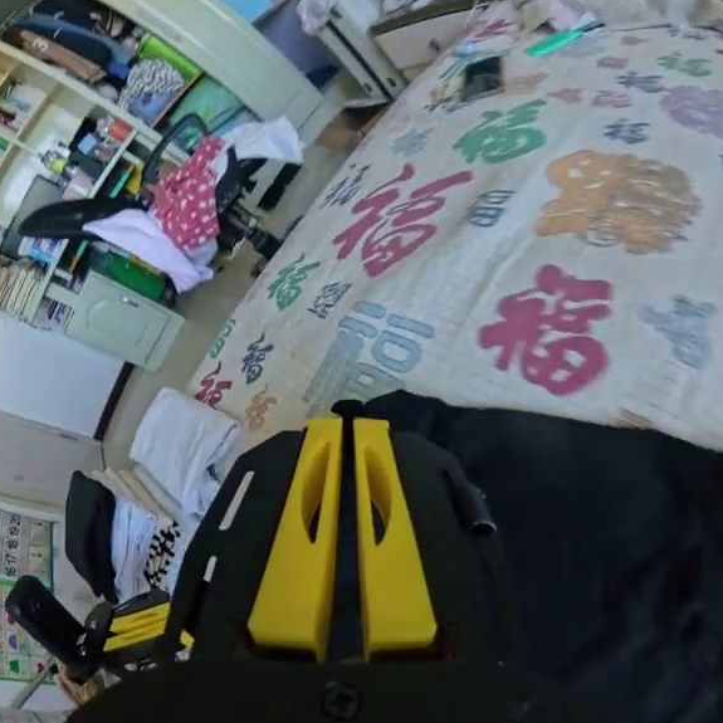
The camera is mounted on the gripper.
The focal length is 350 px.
closer: point (550,264) or point (614,566) = point (614,566)
distance camera to point (335,288) (mm) = 488
depth of point (576,670) (mm) = 149
dist point (335,288) to point (353,385) (mm) = 164
depth order point (469,462) vs point (233,697) - farther = point (469,462)
point (353,385) depth value (mm) = 388
